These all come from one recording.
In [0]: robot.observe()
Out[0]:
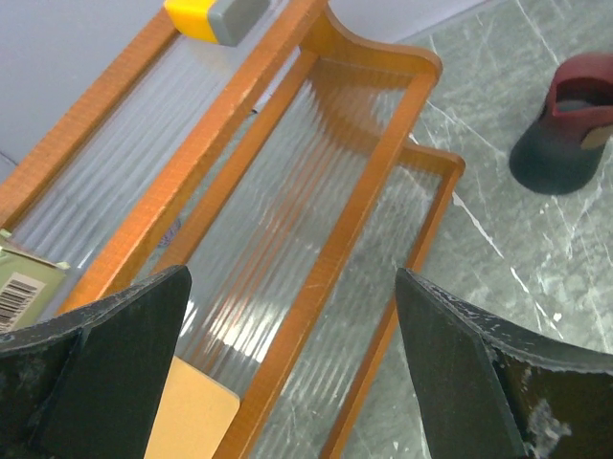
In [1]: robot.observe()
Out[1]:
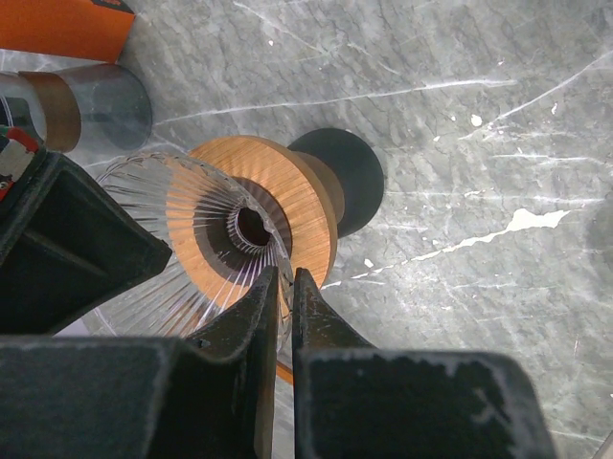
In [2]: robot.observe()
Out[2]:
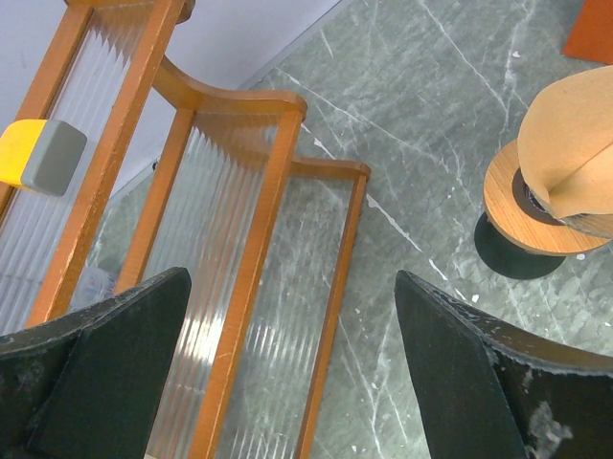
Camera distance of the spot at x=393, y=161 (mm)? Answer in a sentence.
In camera coordinates, the spot at x=393, y=161 has a depth of 480 millimetres.

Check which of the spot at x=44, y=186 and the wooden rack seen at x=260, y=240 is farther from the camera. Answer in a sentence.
From the camera's viewpoint, the farther of the spot at x=44, y=186 and the wooden rack seen at x=260, y=240 is the wooden rack seen at x=260, y=240.

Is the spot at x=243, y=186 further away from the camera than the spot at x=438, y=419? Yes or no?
yes

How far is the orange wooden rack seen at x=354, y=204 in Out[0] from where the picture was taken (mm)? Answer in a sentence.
The distance from the camera to the orange wooden rack seen at x=354, y=204 in Out[0] is 302 millimetres.

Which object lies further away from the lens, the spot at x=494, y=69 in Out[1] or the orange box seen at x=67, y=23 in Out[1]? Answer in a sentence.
For the spot at x=494, y=69 in Out[1] versus the orange box seen at x=67, y=23 in Out[1], the deeper object is the orange box seen at x=67, y=23 in Out[1].

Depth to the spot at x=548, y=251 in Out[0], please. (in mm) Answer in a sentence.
In camera coordinates, the spot at x=548, y=251 in Out[0] has a depth of 406 millimetres.

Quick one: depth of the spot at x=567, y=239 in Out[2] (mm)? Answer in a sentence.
The picture puts the spot at x=567, y=239 in Out[2] at a depth of 263 millimetres.

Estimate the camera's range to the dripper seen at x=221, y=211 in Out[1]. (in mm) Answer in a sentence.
The distance between the lens and the dripper seen at x=221, y=211 in Out[1] is 212 millimetres.

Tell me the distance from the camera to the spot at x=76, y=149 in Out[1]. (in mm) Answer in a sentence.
Relative to the camera, the spot at x=76, y=149 in Out[1] sits at a depth of 336 millimetres.

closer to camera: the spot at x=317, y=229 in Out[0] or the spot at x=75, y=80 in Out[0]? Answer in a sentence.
Looking at the spot at x=317, y=229 in Out[0] and the spot at x=75, y=80 in Out[0], what sits nearer the lens is the spot at x=317, y=229 in Out[0].

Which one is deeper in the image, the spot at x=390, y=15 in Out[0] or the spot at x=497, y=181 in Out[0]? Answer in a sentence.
In terms of distance to the camera, between the spot at x=497, y=181 in Out[0] and the spot at x=390, y=15 in Out[0] the larger belongs to the spot at x=390, y=15 in Out[0].

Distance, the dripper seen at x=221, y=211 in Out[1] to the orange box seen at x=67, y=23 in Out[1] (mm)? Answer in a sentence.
Going straight from the dripper seen at x=221, y=211 in Out[1] to the orange box seen at x=67, y=23 in Out[1] covers 238 millimetres.

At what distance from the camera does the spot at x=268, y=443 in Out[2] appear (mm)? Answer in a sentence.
The distance between the lens and the spot at x=268, y=443 in Out[2] is 423 millimetres.

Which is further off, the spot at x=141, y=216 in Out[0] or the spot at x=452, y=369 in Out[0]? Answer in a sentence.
Comparing the spot at x=141, y=216 in Out[0] with the spot at x=452, y=369 in Out[0], the object at greater depth is the spot at x=141, y=216 in Out[0].

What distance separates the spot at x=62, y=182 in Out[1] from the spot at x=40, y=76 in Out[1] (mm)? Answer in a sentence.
Between the spot at x=62, y=182 in Out[1] and the spot at x=40, y=76 in Out[1], the distance is 257 millimetres.

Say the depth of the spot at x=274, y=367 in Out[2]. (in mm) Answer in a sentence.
In camera coordinates, the spot at x=274, y=367 in Out[2] has a depth of 447 millimetres.

